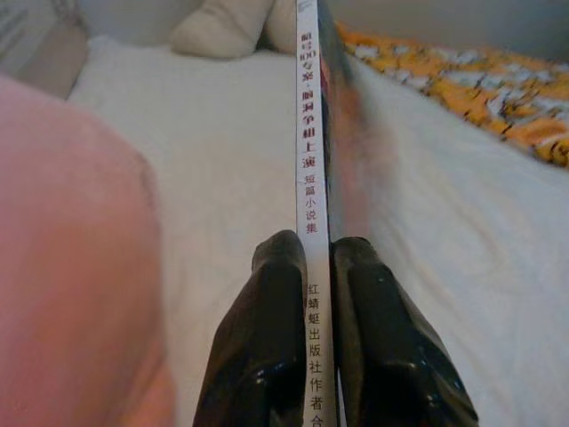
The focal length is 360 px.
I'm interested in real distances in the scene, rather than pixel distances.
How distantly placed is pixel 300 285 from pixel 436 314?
9.83 inches

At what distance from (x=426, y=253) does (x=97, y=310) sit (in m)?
0.271

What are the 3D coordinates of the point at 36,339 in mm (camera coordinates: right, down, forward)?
(-103, 51, 149)

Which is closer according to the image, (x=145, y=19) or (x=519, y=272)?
(x=519, y=272)

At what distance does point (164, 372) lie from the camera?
0.227m

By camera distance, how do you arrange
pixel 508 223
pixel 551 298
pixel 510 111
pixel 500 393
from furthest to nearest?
1. pixel 510 111
2. pixel 508 223
3. pixel 551 298
4. pixel 500 393

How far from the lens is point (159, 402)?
21.2 centimetres

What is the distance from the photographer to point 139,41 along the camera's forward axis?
0.789 m

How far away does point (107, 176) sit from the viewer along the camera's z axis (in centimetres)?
25.3

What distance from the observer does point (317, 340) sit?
8.3cm

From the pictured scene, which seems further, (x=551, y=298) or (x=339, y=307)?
(x=551, y=298)

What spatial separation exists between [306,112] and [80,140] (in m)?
0.198

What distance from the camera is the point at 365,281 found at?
71mm

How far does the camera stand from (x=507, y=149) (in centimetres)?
50.8

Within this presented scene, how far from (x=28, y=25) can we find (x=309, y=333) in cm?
81.1

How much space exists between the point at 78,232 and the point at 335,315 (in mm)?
171

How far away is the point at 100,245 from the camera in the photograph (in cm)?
21.2

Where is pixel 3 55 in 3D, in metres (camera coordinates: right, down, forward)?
(-0.412, -0.231, 0.521)

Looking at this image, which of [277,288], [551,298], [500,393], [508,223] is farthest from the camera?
[508,223]

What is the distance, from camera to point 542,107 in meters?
0.640

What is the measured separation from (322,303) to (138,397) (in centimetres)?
17.2

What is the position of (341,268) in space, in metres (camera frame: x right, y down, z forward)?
(0.012, 0.012, 0.081)
